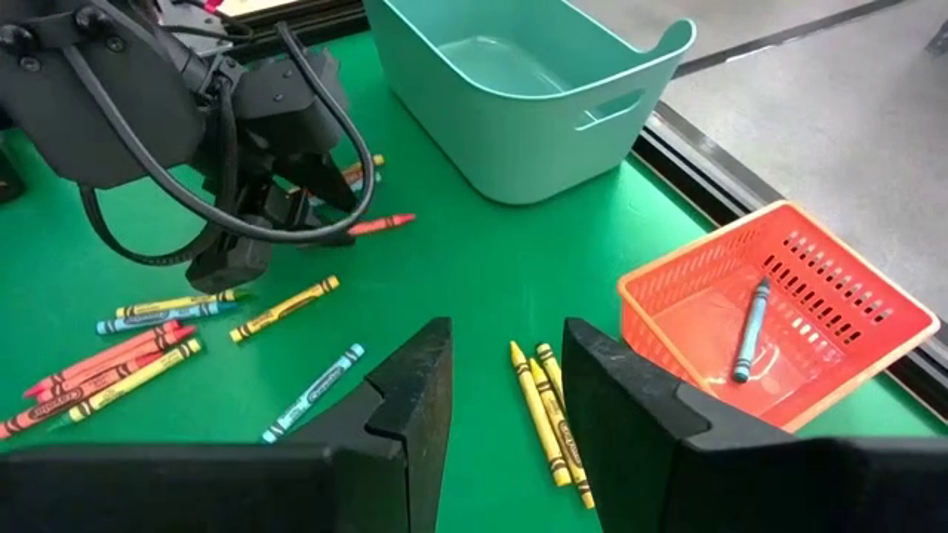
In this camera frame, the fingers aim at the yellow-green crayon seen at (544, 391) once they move down.
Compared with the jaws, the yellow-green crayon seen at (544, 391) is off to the right.
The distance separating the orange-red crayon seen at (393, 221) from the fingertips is two hundred eighty-nine millimetres.
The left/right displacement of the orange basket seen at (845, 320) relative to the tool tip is two hundred thirty-five millimetres to the right.
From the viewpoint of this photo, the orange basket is three hundred thirteen millimetres away.
